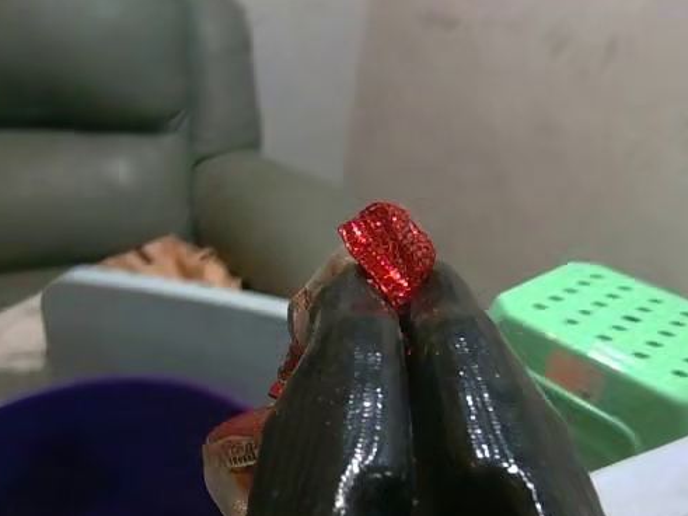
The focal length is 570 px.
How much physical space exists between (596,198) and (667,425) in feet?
1.532

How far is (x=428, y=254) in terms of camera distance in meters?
0.087

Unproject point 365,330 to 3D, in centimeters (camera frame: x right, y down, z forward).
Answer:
(0.3, 0.9, 6.9)

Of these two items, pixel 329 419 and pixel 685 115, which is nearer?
pixel 329 419

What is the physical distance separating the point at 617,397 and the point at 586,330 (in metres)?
0.086

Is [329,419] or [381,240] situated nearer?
[329,419]

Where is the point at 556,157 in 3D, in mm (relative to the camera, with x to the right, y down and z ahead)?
(371, -175, 987)

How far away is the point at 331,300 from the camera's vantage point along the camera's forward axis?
79 millimetres

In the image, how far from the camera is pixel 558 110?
3.206 ft

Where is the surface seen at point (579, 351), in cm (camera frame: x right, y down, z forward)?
(25.2, 10.0, 60.7)

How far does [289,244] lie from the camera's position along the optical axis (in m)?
0.855

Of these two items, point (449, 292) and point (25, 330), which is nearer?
point (449, 292)

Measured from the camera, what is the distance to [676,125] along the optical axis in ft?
2.716

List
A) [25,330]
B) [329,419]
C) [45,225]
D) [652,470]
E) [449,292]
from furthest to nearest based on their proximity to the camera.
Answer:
1. [45,225]
2. [25,330]
3. [652,470]
4. [449,292]
5. [329,419]

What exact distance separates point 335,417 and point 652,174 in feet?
3.063

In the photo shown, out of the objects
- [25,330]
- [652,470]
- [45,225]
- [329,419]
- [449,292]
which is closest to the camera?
[329,419]

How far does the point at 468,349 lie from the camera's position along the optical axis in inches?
2.67

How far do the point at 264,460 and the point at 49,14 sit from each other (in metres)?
1.089

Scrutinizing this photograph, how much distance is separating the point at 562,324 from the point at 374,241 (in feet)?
2.029

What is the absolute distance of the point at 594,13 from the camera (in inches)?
35.74

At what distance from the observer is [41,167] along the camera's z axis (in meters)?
0.969

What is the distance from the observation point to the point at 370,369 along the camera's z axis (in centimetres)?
6.4

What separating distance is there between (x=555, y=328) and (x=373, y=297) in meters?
0.610
